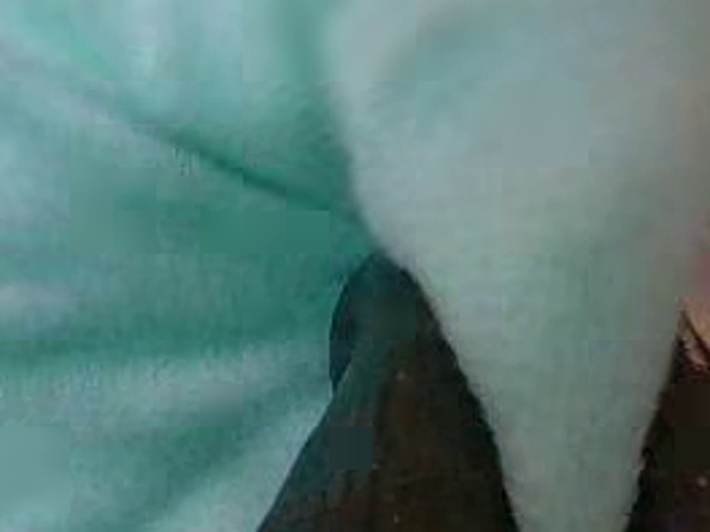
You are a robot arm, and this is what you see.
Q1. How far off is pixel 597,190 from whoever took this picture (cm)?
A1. About 6.6 centimetres from the camera.

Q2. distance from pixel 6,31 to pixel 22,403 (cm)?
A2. Close to 3.9 centimetres.

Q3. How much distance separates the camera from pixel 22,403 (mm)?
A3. 101 millimetres from the camera.

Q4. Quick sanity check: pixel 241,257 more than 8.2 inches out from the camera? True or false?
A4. False.

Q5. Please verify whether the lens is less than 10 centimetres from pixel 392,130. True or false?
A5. True.

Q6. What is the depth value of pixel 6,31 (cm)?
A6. It's roughly 11.4 centimetres from the lens.

